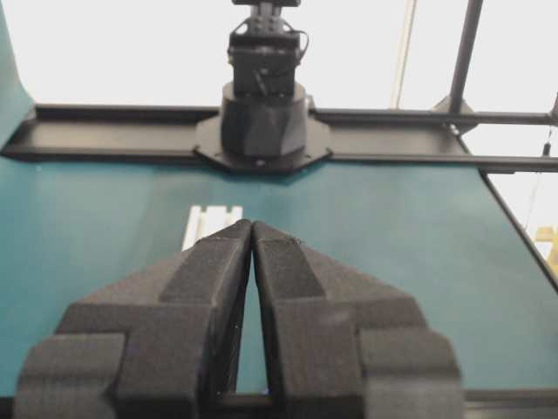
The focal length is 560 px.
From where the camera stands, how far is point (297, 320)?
3.57 inches

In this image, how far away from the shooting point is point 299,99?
0.730 m

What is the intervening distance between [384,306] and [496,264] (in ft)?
1.744

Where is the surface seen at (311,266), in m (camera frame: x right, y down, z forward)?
(0.009, 0.013, 0.116)

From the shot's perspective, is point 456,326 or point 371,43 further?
point 371,43

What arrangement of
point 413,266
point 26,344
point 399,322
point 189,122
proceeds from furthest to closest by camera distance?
point 189,122 → point 413,266 → point 26,344 → point 399,322

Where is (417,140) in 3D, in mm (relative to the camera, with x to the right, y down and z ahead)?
(226, -100, 845)

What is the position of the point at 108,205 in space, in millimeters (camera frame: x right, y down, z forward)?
(-191, 0, 662)

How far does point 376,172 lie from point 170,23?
51.9 centimetres

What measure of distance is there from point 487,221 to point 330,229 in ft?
0.622

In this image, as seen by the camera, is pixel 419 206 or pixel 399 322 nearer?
pixel 399 322

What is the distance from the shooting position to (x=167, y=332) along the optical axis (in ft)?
0.286

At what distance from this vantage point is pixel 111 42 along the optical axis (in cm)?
103.5

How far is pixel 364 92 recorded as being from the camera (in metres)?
1.108

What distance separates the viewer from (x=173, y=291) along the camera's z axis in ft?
0.338

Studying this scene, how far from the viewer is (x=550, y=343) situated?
47.9 centimetres

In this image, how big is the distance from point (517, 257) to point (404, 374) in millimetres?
568

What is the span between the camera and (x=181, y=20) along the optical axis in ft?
3.357

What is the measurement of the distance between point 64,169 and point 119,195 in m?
0.109

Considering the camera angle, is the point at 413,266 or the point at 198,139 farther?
the point at 198,139

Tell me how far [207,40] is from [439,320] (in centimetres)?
73.6

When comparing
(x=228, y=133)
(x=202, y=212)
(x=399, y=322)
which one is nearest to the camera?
(x=399, y=322)

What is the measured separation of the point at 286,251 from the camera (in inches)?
5.00
